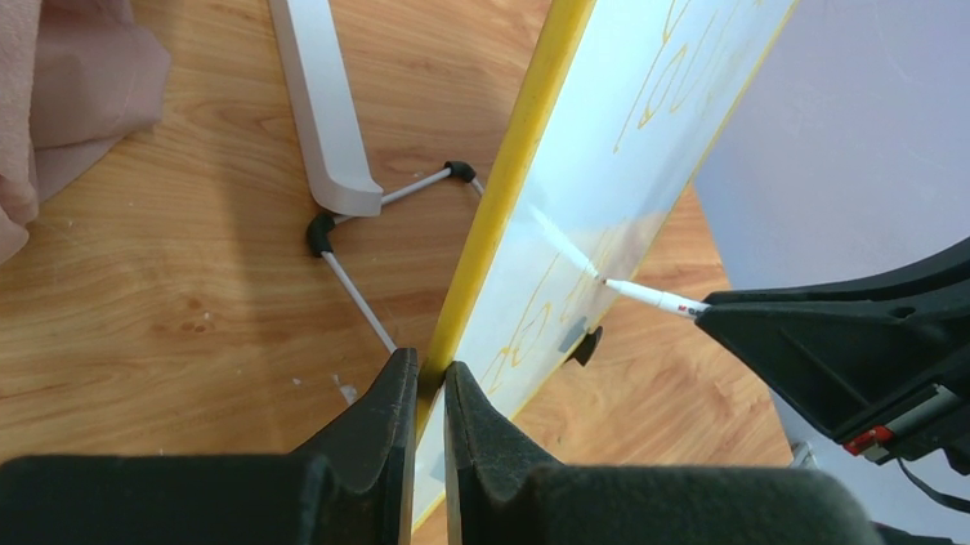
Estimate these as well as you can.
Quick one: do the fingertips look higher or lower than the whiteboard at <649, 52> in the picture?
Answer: lower
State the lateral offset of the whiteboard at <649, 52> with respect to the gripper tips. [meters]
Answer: right 0.052 meters
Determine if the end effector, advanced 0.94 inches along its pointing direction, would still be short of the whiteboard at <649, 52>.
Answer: yes
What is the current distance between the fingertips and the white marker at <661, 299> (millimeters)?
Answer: about 187 millimeters
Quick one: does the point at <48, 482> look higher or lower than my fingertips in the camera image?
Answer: lower
